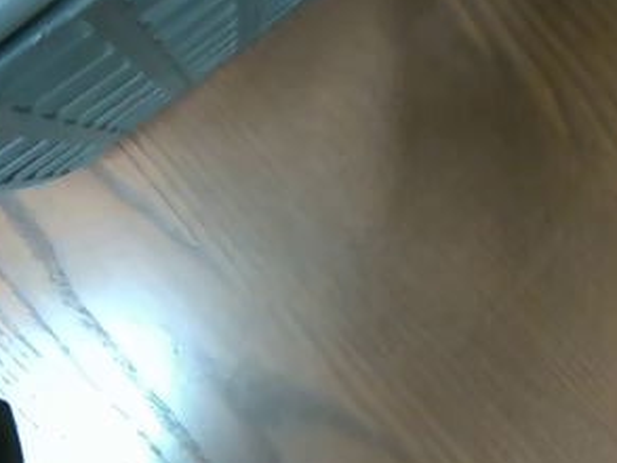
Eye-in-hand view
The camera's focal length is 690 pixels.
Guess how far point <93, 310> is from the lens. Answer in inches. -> Close to 14 in.
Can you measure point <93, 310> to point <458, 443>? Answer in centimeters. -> Roughly 20 cm in a straight line.
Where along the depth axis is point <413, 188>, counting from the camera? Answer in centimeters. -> It's about 36 cm away.
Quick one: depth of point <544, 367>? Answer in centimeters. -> Depth: 36 cm.
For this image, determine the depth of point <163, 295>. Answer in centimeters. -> Depth: 36 cm.
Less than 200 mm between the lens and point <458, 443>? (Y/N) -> N
